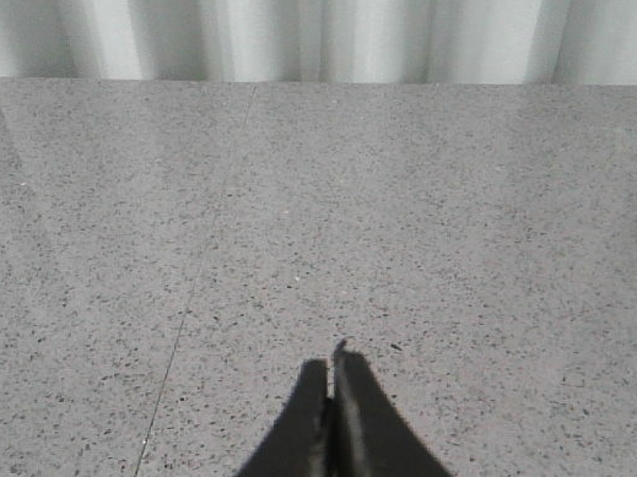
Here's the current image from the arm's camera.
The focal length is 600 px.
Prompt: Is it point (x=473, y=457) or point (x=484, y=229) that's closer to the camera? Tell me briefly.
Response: Comparing how far point (x=473, y=457) and point (x=484, y=229) are from the camera, the nearer is point (x=473, y=457).

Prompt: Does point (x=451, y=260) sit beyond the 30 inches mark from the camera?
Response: no

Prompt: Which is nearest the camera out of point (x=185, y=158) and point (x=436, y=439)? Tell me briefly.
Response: Comparing point (x=185, y=158) and point (x=436, y=439), the smaller distance from the camera belongs to point (x=436, y=439).

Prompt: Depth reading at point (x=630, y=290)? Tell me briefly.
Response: Looking through the camera, point (x=630, y=290) is about 14.7 inches away.

